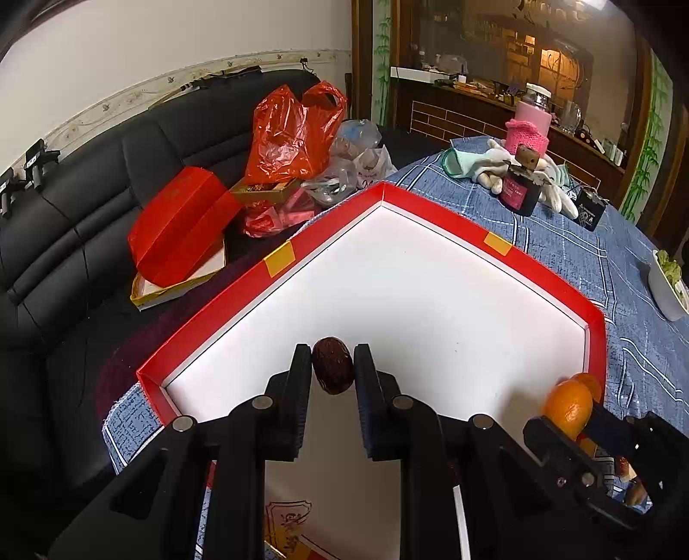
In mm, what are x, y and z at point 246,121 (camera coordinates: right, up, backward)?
(-342, 648, -893)

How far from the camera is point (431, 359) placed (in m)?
0.156

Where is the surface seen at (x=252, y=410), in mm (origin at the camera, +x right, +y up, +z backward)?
(-25, -41, -74)

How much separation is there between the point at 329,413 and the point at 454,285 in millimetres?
137

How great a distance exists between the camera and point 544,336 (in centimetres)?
16.2

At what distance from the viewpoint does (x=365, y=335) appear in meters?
0.169

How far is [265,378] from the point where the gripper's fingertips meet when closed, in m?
0.049

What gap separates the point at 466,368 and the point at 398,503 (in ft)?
0.309

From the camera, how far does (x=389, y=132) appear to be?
1.053 m

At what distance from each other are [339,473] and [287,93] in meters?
0.868

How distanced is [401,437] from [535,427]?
0.076 meters

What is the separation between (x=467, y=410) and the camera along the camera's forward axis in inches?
5.21

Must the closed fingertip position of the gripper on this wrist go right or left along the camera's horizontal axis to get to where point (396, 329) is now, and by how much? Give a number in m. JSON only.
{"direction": "right", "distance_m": 0.044}

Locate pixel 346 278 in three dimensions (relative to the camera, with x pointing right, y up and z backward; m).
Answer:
(0.011, 0.003, -0.201)

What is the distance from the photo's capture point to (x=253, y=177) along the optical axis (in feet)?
2.319

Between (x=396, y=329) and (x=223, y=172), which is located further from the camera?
(x=223, y=172)

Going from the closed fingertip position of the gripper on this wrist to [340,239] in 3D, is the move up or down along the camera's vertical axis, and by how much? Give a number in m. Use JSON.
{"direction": "up", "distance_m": 0.072}

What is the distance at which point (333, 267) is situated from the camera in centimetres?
20.8

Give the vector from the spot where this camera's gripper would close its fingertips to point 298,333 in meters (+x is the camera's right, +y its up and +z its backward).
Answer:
(-0.022, 0.002, -0.040)

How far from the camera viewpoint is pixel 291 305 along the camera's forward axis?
0.605 feet

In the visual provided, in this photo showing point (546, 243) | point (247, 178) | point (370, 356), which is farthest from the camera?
point (247, 178)

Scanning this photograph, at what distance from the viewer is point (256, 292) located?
17.9 centimetres

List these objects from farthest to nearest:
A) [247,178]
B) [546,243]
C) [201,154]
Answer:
[201,154]
[247,178]
[546,243]

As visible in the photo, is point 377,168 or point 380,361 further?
point 377,168

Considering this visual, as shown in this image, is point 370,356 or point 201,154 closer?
point 370,356

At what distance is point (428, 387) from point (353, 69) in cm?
164.4

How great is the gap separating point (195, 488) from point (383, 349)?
0.134 meters
